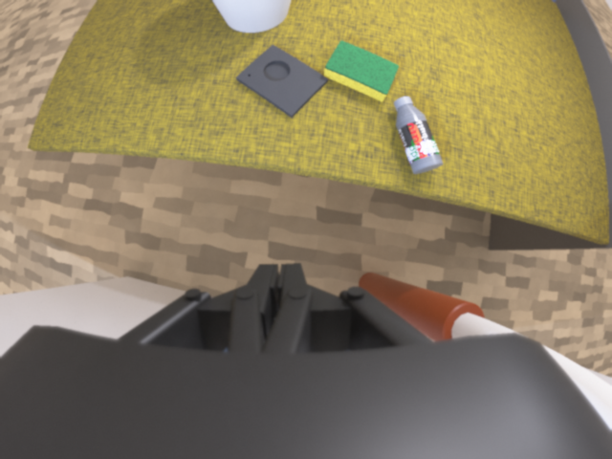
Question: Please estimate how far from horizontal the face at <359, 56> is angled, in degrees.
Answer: 0°

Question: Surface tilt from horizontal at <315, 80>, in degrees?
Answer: 0°

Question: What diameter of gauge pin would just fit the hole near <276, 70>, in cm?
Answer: 4.5 cm

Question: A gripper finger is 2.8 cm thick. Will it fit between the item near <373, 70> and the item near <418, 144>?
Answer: no

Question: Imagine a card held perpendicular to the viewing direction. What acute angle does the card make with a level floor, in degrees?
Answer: 4°

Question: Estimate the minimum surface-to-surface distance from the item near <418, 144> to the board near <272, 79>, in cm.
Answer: 11.5 cm

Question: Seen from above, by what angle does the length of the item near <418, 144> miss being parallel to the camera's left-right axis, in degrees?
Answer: 74°

